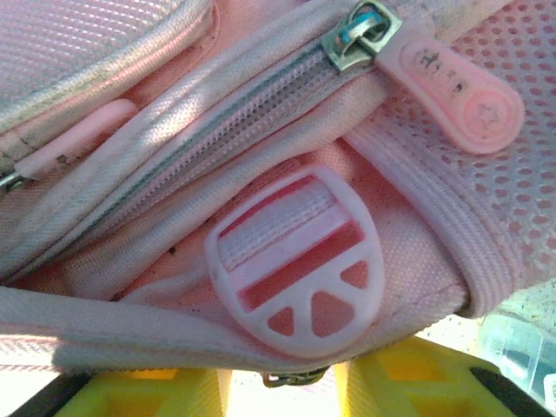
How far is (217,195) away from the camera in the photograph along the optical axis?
0.07 meters

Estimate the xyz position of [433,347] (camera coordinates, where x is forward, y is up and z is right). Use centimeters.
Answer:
(7.0, -2.9, 3.3)

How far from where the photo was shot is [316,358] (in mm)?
63

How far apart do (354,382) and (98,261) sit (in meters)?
0.06

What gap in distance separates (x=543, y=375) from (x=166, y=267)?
21.4 cm

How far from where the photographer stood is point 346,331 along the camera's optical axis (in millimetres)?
61

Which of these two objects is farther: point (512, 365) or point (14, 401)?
point (512, 365)

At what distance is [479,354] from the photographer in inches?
7.55

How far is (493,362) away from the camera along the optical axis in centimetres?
18.8

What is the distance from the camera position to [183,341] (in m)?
0.06

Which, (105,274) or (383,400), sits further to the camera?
(105,274)

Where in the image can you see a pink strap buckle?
[295,261]

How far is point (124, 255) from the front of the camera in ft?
0.25

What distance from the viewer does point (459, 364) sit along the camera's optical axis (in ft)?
0.21

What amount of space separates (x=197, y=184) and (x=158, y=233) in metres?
0.01

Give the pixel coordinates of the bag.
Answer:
[287,114]

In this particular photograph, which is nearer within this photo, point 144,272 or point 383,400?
point 383,400

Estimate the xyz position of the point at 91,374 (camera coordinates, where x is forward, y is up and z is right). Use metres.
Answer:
(0.061, -0.030, -0.034)

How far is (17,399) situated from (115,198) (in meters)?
0.13
